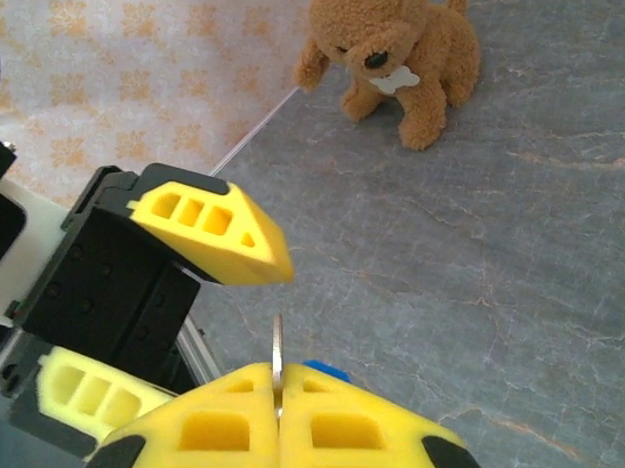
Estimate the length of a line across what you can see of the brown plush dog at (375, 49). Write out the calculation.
Physical size ≈ 20.8 cm
Edge pixels: (304, 49), (479, 49)
Apparent size = 479 - 304 = 175 px
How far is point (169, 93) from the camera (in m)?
0.71
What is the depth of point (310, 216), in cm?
56.8
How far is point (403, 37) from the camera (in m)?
0.42
